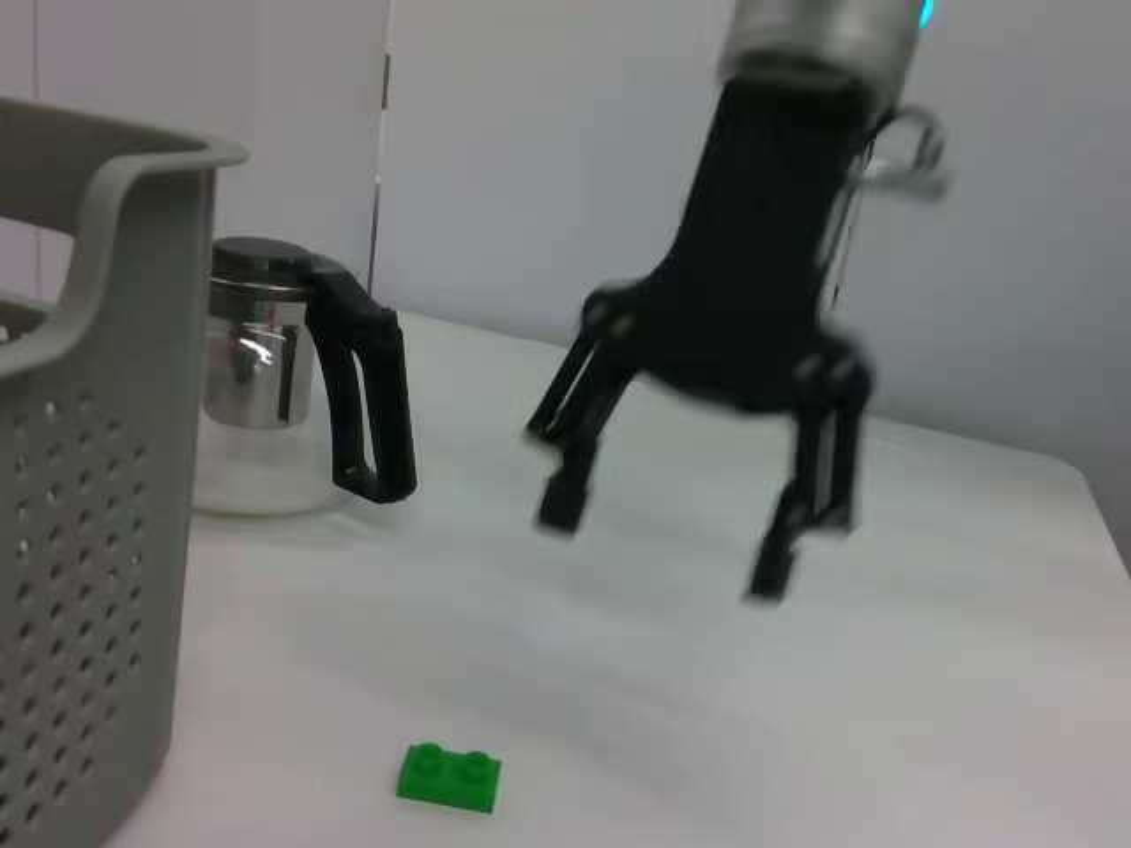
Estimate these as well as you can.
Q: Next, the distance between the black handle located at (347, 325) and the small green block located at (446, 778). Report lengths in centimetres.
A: 21.4 cm
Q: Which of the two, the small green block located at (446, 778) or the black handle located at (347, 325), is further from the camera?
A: Probably the black handle.
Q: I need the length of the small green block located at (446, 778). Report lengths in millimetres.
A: close to 31 mm
